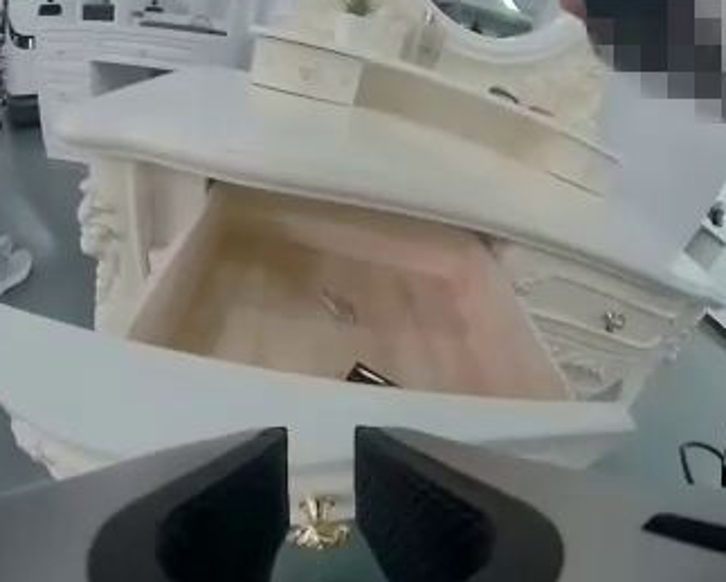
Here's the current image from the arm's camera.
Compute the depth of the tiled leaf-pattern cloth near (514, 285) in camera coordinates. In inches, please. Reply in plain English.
I can't spot any tiled leaf-pattern cloth.
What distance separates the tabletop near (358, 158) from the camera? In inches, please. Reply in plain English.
The range from the camera to the tabletop near (358, 158) is 12.9 in.
